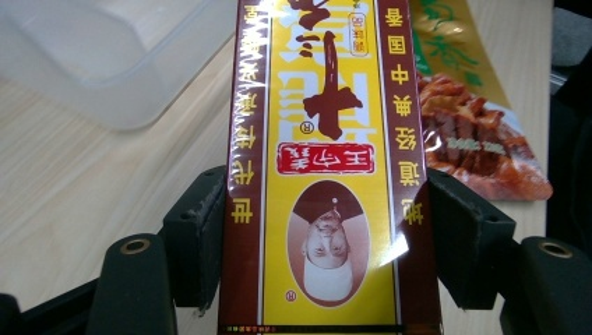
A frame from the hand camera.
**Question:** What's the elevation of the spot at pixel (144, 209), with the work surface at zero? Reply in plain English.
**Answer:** The spot at pixel (144, 209) is 0.0cm above the work surface.

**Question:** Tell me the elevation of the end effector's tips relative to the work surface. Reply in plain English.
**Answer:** To bring its tips level with the work surface, the hand must descend 6.3cm.

